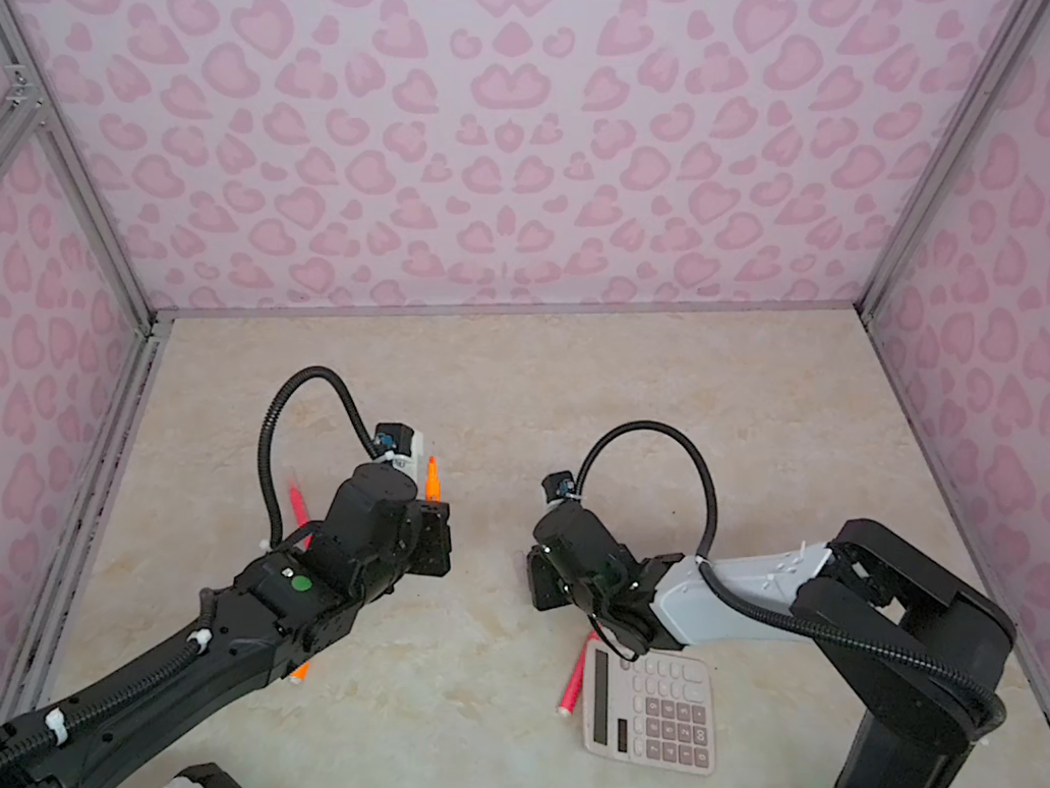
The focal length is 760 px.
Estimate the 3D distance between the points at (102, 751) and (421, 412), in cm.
70.1
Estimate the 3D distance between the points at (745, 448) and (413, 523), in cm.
55.5
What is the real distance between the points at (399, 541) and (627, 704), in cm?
36.1
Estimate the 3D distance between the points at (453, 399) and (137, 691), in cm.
68.9
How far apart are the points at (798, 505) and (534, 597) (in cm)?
40.1
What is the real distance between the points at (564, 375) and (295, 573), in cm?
64.4
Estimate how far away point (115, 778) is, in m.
0.46
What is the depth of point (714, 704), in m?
0.84
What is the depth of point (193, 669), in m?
0.50
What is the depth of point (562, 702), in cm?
83.8
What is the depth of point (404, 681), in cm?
86.5
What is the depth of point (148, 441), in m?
1.08
